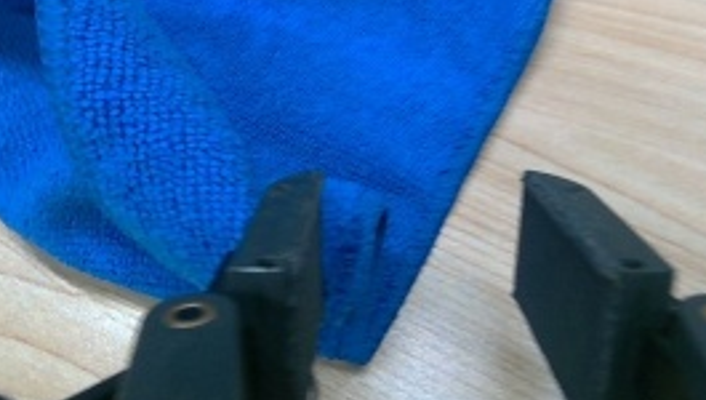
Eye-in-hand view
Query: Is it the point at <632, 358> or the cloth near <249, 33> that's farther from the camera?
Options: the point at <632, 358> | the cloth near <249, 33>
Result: the cloth near <249, 33>
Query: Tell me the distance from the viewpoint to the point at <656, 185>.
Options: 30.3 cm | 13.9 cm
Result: 13.9 cm
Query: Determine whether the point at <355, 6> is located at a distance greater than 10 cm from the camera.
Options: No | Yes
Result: Yes
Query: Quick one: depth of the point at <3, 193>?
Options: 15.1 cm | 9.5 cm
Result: 15.1 cm
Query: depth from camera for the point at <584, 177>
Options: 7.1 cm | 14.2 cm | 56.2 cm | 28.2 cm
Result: 14.2 cm
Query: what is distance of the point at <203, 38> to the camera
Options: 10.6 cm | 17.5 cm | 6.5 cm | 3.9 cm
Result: 17.5 cm
